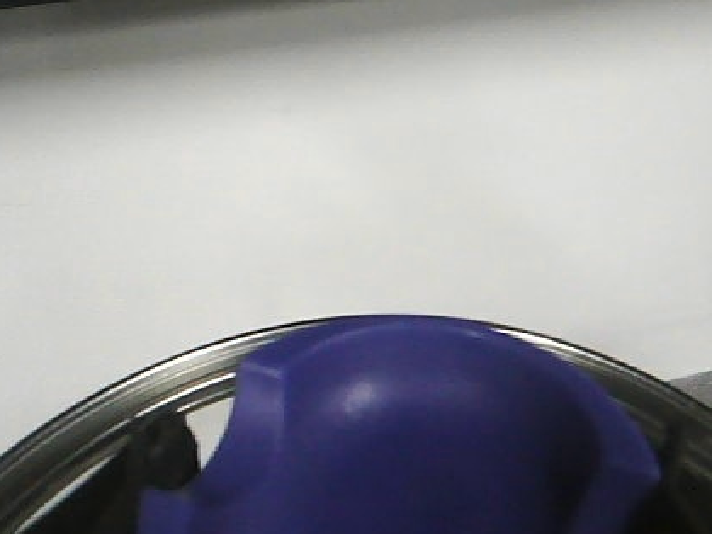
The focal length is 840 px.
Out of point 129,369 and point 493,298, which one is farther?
point 493,298

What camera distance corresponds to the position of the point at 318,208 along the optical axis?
1.385 ft

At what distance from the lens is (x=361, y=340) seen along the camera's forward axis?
112mm

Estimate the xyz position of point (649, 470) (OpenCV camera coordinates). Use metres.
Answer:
(0.034, 0.023, 0.095)

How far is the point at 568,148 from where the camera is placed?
0.44 m

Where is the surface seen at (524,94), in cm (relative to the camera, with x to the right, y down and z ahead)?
(8.5, -8.7, 41.6)

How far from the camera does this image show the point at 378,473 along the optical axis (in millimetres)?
107

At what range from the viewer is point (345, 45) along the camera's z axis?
0.38 m

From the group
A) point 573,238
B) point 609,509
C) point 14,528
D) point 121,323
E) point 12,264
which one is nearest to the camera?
point 609,509

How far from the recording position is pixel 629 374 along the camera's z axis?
0.568 ft

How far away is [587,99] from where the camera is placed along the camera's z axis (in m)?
0.42

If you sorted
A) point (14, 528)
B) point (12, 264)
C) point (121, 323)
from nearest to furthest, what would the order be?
point (14, 528) → point (12, 264) → point (121, 323)

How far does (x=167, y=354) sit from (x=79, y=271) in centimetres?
6.7

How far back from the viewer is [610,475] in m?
0.10

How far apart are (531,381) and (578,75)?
13.36 inches

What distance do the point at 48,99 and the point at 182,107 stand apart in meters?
0.06

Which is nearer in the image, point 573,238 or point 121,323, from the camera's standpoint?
point 121,323

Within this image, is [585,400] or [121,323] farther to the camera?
[121,323]

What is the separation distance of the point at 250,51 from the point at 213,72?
0.062 ft

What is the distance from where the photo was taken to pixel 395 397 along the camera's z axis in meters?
0.11

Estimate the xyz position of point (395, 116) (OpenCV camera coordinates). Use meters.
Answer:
(0.019, -0.073, 0.406)

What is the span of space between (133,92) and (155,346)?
137 millimetres

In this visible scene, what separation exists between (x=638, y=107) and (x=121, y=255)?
0.27 m
